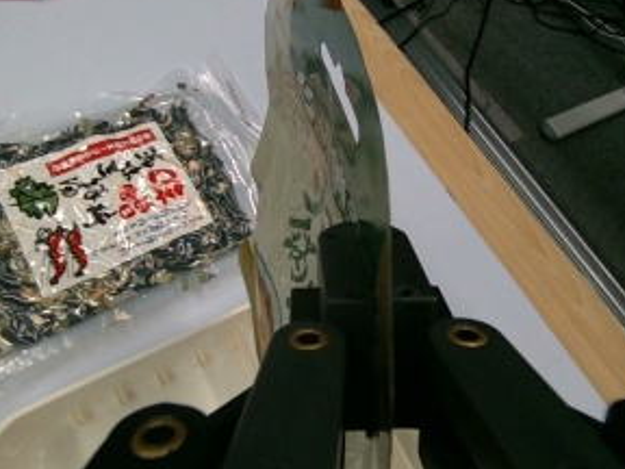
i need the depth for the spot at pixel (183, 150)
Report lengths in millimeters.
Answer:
362 mm
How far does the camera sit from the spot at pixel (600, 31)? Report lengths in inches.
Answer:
63.9 in
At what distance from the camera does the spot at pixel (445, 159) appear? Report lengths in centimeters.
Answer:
44.1 cm
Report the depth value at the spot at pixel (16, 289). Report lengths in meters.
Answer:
0.300 m
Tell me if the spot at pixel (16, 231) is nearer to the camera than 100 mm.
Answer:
no
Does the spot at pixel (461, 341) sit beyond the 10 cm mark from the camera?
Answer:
no
